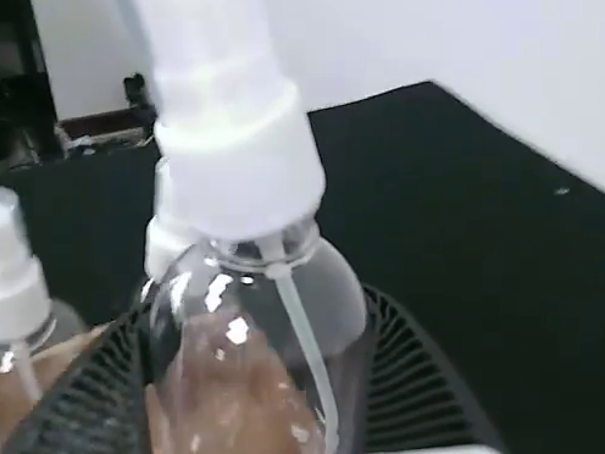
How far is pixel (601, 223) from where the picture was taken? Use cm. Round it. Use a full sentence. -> Looking through the camera, pixel (601, 223) is about 39cm away.
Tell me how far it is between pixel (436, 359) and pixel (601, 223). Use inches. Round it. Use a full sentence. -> distance from pixel (436, 359) to pixel (601, 223) is roughly 13in
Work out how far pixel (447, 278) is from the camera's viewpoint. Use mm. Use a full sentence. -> The depth of pixel (447, 278) is 348mm.
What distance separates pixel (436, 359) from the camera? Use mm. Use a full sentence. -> The distance from the camera to pixel (436, 359) is 101mm.
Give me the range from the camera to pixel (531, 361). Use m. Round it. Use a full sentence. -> The estimated depth of pixel (531, 361) from the camera is 0.30m.
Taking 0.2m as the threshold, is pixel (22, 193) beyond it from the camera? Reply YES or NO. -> YES.
